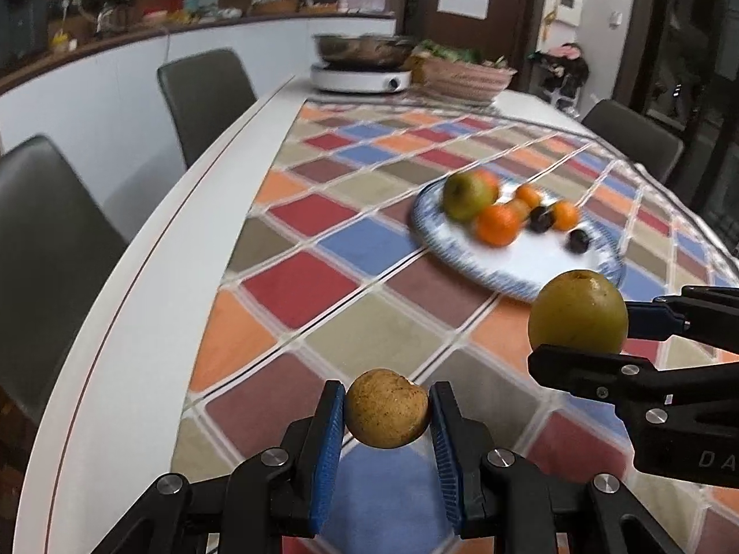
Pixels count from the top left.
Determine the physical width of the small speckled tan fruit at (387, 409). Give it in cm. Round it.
about 3 cm
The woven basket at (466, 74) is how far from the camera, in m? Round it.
about 0.66 m
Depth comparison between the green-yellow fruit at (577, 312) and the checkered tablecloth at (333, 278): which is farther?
the checkered tablecloth
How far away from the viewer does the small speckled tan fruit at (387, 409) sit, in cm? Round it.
about 10 cm
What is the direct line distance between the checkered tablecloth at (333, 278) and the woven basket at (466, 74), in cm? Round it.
about 67 cm
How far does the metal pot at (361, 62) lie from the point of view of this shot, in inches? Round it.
about 26 in
